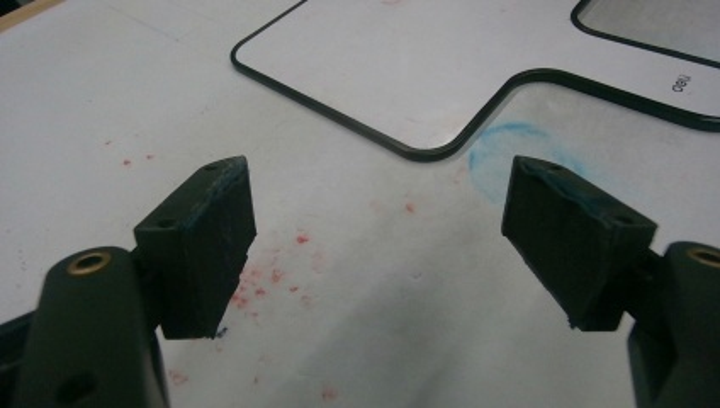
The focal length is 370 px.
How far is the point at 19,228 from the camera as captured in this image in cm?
17.3

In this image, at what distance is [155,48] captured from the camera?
0.252 m

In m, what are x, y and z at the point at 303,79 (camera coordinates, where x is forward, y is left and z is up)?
(0.206, 0.032, 0.070)

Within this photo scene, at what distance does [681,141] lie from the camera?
0.502 ft

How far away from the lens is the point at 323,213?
156 mm

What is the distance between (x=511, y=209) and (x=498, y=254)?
0.120 ft

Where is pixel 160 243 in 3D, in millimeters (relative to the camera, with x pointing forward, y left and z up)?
(71, 39, -8)

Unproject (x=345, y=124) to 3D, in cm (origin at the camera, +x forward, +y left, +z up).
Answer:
(18.1, 0.7, 3.9)

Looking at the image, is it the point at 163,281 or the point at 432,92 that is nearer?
the point at 163,281

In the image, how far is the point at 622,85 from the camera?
0.557 feet

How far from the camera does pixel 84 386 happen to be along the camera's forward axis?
0.049m

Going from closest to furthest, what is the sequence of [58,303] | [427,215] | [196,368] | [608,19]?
[58,303]
[196,368]
[427,215]
[608,19]

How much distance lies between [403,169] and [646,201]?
3.73 inches

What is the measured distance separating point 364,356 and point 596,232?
8.0 cm

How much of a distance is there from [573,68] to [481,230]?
104 mm

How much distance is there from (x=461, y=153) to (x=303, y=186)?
0.237 feet

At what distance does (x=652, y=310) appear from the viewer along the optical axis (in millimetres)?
68

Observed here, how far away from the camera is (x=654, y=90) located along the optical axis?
0.543 ft

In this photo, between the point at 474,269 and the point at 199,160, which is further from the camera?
the point at 199,160

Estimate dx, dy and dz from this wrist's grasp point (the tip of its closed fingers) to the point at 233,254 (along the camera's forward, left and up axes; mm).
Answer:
(-14, 37, -17)

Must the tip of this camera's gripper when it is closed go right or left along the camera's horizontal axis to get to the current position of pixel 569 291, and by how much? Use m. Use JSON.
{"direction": "right", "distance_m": 0.043}

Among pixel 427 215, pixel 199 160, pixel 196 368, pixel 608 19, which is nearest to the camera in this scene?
pixel 196 368

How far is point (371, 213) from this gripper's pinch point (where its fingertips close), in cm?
4.7

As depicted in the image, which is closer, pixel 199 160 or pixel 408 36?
pixel 199 160

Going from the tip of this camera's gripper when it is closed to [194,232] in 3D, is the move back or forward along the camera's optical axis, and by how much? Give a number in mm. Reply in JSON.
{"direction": "back", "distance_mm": 33}

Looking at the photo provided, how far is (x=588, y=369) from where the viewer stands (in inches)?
4.38

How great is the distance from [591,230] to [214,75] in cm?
21.9
